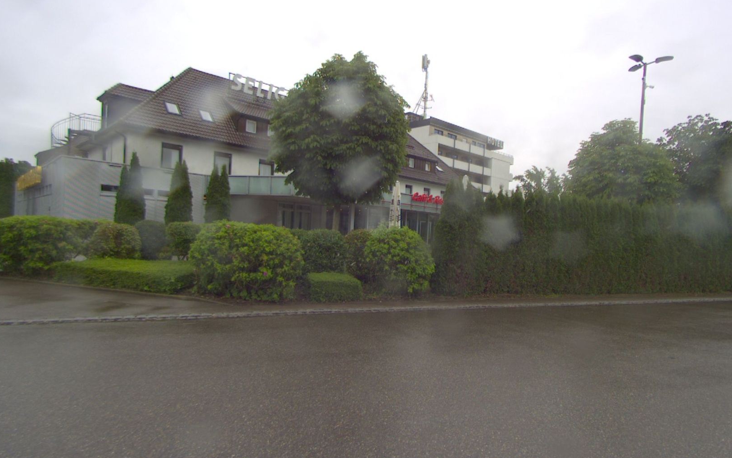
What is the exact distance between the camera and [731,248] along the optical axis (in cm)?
1660

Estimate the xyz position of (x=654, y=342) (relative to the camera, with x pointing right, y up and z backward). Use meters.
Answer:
(9.63, -3.63, -14.68)

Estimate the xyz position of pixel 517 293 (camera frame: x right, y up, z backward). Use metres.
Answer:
(4.23, -1.73, -12.35)

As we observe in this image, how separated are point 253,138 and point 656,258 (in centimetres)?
2414

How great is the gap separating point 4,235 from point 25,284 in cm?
190

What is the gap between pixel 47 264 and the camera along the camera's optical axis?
10.6 m

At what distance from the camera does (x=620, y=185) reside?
717 inches

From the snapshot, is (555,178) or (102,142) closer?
(102,142)

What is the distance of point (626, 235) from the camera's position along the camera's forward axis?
14.4 meters

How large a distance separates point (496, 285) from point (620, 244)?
5.03m

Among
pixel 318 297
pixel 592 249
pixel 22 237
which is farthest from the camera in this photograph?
pixel 592 249

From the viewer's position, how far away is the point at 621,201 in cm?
1446

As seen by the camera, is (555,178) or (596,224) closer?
(596,224)

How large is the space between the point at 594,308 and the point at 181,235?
12644 mm

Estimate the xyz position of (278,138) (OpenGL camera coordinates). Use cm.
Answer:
(-301, 299, -1538)

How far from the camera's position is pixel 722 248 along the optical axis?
1633 centimetres

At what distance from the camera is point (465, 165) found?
237 feet

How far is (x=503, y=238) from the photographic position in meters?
12.3

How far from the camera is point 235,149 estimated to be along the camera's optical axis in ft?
96.7

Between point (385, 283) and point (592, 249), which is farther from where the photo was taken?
point (592, 249)

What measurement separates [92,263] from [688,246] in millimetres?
18446

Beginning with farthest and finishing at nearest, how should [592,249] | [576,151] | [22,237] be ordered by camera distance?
[576,151] > [592,249] > [22,237]

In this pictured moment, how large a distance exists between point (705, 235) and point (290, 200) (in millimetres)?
20094
